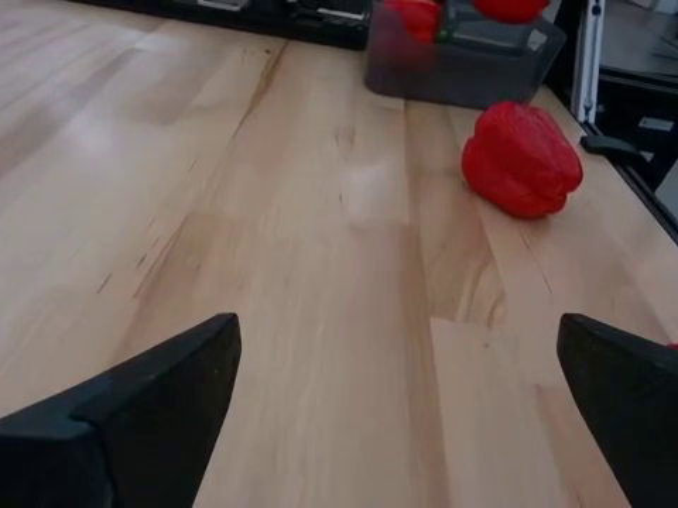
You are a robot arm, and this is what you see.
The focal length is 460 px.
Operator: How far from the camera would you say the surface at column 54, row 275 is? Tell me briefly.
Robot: The depth is 22.7 centimetres.
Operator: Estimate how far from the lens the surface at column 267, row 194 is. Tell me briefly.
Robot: The surface at column 267, row 194 sits about 30.3 centimetres away.
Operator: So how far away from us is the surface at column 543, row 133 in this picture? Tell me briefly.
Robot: 29.7 centimetres from the camera.
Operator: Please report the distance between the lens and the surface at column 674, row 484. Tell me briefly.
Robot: 7.0 centimetres or so.
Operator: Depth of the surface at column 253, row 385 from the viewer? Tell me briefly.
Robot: Estimated at 19.3 centimetres.
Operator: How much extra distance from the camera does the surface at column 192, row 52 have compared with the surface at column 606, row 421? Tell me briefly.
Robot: By about 39.7 centimetres.
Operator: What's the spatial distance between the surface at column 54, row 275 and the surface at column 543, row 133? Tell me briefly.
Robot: About 29.6 centimetres.
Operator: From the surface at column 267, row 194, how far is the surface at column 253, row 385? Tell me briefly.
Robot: I'd say 14.5 centimetres.
